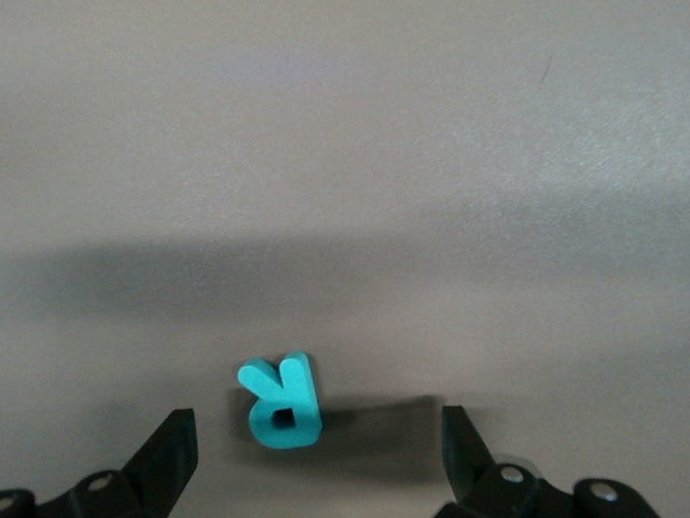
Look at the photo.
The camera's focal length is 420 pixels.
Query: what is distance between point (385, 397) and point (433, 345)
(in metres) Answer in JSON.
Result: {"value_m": 0.027}
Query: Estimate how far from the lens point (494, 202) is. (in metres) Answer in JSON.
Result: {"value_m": 0.149}
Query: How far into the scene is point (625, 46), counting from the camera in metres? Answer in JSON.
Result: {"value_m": 0.140}
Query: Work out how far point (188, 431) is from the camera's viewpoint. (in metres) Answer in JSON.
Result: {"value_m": 0.142}
